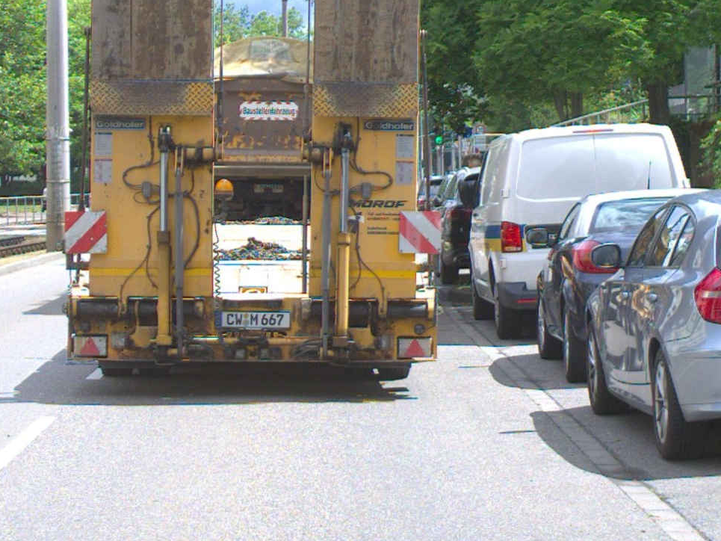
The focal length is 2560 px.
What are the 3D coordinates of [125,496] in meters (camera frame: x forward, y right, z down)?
(12.32, -1.13, 1.08)

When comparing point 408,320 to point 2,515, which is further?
point 408,320

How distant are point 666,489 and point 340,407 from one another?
173 inches

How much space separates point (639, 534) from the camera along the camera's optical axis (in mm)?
11120

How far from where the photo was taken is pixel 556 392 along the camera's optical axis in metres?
18.4

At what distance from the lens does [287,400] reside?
17540 mm

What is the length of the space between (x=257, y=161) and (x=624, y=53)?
4.15 m

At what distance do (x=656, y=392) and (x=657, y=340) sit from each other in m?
0.30

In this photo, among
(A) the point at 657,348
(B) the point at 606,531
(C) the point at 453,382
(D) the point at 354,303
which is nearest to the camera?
(B) the point at 606,531

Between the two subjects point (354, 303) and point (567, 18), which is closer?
point (354, 303)

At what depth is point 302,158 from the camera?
28.0 m

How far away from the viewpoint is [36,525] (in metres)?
11.3

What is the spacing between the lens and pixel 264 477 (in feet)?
43.3

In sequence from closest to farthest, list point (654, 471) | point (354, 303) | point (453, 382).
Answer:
1. point (654, 471)
2. point (354, 303)
3. point (453, 382)

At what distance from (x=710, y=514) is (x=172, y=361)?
6.28 metres

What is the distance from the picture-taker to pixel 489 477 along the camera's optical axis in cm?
1335

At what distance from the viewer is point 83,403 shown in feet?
56.6

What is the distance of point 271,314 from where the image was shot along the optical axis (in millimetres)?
17156

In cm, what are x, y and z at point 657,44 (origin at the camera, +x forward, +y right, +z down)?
(2712, 314, -237)

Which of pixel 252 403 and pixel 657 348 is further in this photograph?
pixel 252 403

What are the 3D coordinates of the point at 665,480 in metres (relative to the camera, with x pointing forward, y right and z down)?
(13.26, 1.57, 1.07)

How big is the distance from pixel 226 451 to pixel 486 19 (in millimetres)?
15838

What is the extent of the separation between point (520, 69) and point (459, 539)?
17.5m
